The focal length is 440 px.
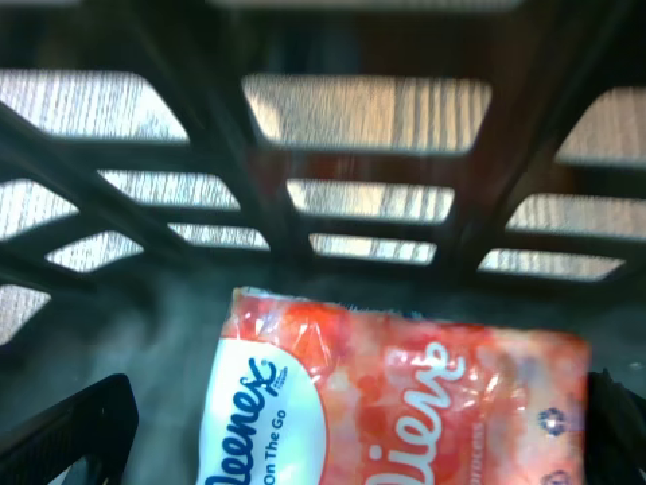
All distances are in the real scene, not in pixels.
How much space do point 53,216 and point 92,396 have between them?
3.5 centimetres

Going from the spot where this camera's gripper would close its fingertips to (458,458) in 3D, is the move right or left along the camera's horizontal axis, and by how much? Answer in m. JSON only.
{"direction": "right", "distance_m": 0.017}

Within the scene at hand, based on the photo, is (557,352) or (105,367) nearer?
(557,352)

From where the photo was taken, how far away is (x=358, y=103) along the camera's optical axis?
16.8 centimetres

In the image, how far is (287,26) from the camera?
3.9cm

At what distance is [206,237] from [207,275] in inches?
0.86

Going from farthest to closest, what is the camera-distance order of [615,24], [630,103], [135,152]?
[630,103] > [135,152] > [615,24]

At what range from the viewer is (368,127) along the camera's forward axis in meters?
0.166

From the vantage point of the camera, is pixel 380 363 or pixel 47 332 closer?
pixel 380 363

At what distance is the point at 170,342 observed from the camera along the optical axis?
120 mm

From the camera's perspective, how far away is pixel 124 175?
7.3 cm

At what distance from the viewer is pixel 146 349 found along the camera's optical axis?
12.0 cm

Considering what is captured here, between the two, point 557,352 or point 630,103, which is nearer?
point 557,352

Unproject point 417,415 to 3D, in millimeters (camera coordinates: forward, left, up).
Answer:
(77, -17, -31)

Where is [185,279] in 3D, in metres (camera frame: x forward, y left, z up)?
(0.120, 0.037, -0.010)

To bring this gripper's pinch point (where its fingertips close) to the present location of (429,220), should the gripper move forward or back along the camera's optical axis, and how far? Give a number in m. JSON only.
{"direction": "back", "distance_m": 0.021}

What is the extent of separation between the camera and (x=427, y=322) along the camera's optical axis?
0.277 feet

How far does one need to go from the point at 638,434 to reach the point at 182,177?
0.087m

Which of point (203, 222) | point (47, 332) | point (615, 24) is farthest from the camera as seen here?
point (47, 332)

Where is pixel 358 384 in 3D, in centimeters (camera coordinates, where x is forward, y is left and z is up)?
(8.0, -0.7, -2.6)

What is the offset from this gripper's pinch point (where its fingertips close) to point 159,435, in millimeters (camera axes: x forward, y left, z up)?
(20, 48, -16)

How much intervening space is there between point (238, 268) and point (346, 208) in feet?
0.158

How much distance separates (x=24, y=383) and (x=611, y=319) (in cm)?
14.6

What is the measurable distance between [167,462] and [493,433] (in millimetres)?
83

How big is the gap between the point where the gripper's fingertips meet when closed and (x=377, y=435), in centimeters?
1.9

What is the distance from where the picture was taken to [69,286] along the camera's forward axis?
0.108 m

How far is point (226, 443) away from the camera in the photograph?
0.263 feet
